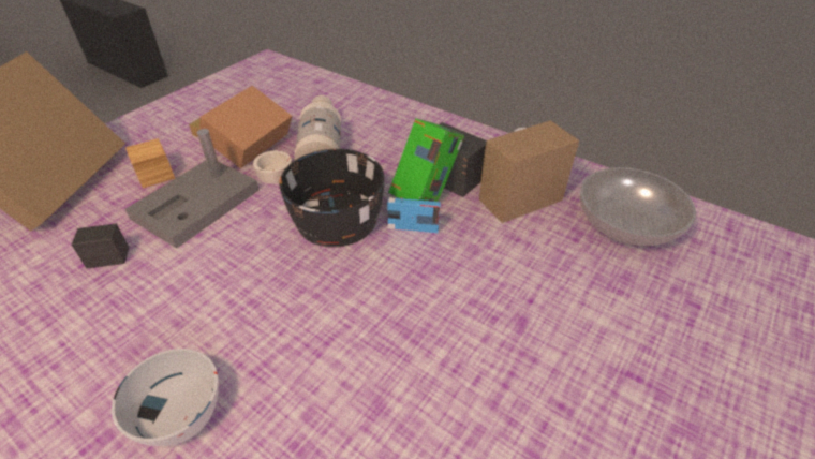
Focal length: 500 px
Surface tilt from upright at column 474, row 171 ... 0°
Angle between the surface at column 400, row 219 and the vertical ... 0°
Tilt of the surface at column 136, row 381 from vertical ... 15°
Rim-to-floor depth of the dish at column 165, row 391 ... 25 mm
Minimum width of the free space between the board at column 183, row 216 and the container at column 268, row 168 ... 12 mm
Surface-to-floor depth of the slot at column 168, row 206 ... 7 mm
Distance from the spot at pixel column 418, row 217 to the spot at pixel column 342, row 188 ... 114 mm
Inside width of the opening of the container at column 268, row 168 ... 39 mm
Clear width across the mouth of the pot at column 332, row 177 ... 109 mm
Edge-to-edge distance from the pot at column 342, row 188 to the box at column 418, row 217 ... 7 mm
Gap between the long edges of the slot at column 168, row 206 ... 20 mm
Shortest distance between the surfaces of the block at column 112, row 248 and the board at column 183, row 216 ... 28 mm
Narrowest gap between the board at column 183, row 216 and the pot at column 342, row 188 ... 64 mm
